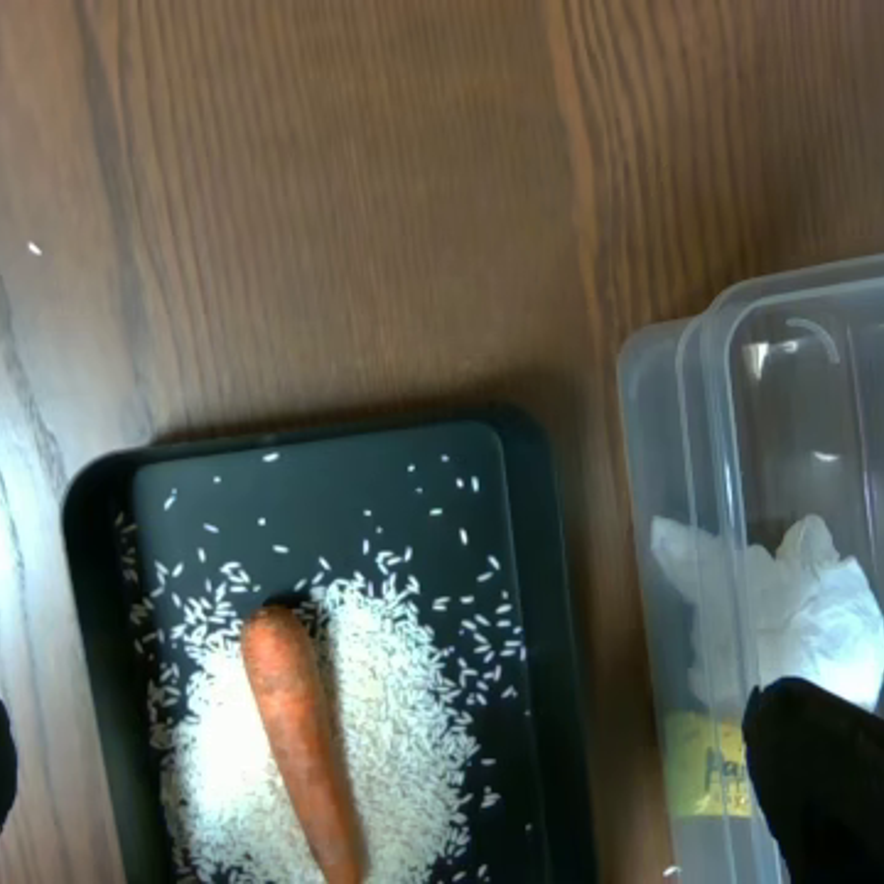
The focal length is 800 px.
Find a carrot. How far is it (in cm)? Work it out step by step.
Position in the image: (278, 649)
Opposite edges: (273, 756), (332, 739)
Span in pixels = sqrt((332 - 273)^2 + (756 - 739)^2) = 61 px
Physical span ≈ 2.5 cm
Distance = focal length * physical span / span in pixels = 800 * 2.5 / 61 = 32.8 cm
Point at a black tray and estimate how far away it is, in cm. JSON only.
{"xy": [337, 475], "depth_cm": 33.9}
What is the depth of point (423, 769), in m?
0.355
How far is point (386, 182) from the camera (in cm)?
33.2
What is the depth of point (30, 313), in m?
0.320
